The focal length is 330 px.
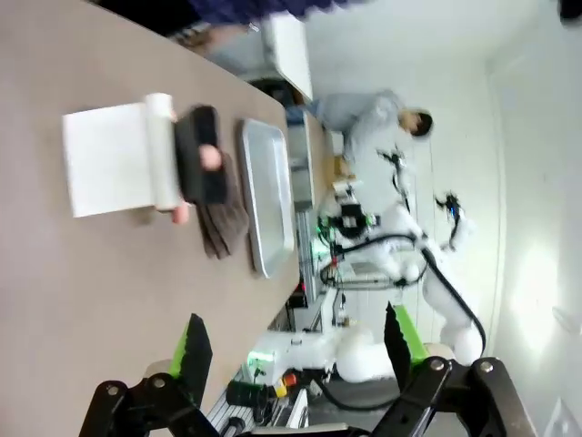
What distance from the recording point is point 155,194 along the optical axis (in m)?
0.29

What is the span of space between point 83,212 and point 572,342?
3016 mm

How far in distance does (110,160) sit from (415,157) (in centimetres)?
392.6

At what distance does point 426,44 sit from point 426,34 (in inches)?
9.08

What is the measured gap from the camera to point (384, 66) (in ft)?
11.99

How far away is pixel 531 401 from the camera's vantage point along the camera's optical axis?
2351mm

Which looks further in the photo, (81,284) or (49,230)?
(81,284)

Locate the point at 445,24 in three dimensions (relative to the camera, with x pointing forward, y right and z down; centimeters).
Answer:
(260.8, 149.4, -212.8)

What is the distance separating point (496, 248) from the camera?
362.7cm

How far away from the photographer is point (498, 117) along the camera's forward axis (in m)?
3.37

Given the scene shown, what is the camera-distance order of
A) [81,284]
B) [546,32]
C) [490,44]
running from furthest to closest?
[490,44] → [546,32] → [81,284]

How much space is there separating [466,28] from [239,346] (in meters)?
3.57

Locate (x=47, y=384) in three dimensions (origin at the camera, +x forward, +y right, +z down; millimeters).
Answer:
(214, -225, 135)

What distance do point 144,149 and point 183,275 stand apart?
222 millimetres

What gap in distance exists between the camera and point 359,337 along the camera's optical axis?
99.2cm

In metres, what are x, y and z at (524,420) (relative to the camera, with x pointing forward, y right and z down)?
(0.065, 0.063, 0.051)

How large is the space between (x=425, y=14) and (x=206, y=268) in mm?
3259

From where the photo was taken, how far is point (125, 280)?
0.34m

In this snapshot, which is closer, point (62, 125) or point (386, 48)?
point (62, 125)

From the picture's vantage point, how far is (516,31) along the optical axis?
2.31 metres

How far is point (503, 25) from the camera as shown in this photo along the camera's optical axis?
2.32 metres

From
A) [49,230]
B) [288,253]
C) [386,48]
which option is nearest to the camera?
[49,230]

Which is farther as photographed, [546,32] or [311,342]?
[546,32]
